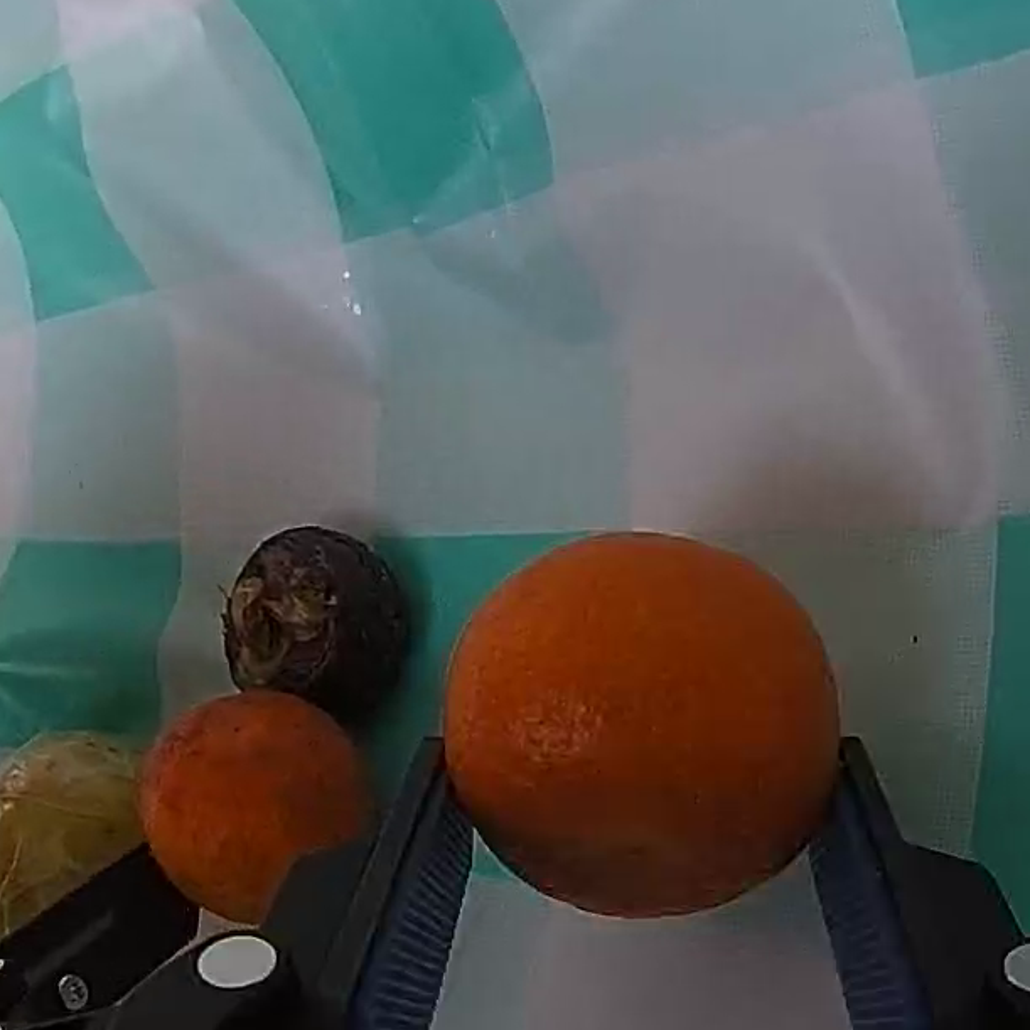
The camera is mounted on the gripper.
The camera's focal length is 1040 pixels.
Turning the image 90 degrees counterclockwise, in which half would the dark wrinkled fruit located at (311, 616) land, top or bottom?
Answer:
bottom
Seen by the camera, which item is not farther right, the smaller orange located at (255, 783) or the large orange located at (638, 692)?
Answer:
the smaller orange
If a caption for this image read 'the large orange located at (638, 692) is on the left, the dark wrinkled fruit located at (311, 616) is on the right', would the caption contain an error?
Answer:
yes
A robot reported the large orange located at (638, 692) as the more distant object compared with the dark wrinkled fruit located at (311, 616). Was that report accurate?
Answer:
no
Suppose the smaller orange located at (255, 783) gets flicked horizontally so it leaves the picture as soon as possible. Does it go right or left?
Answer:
left
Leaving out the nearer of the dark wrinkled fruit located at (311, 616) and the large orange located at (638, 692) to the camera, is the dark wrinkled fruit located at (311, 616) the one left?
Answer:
yes
